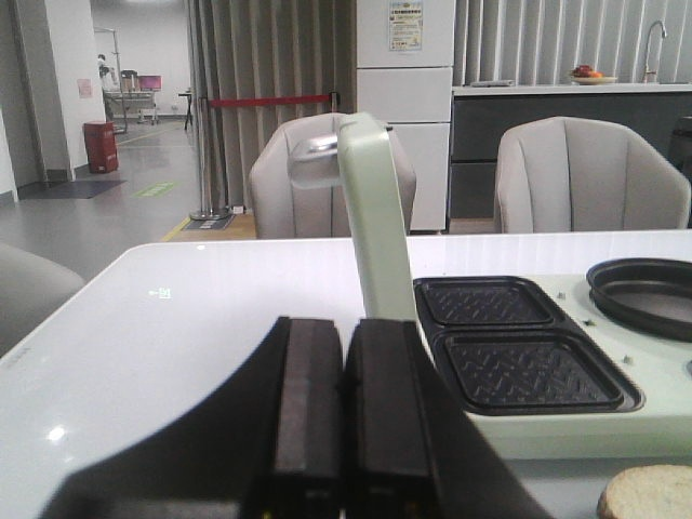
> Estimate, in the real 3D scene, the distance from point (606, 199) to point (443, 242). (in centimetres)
69.7 centimetres
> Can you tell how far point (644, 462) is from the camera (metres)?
0.384 metres
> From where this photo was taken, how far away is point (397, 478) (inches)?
2.8 inches
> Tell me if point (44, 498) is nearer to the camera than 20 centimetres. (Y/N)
N
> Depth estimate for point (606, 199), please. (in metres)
1.383 metres
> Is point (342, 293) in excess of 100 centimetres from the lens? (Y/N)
N
